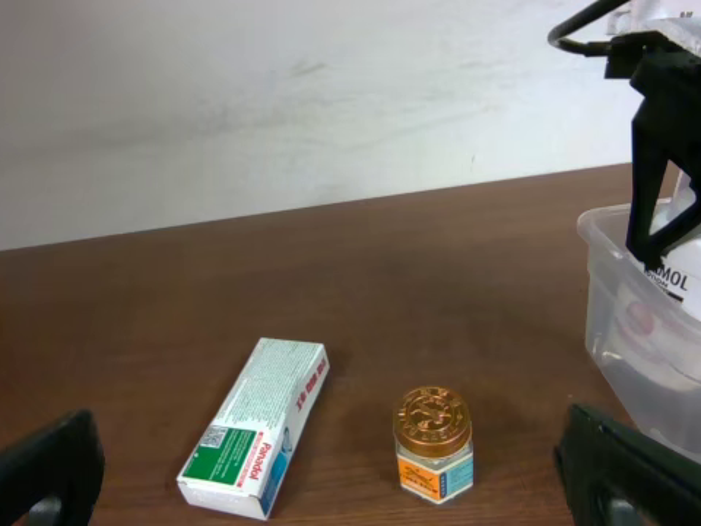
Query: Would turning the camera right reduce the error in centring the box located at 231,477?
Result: no
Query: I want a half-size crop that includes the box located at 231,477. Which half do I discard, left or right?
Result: right
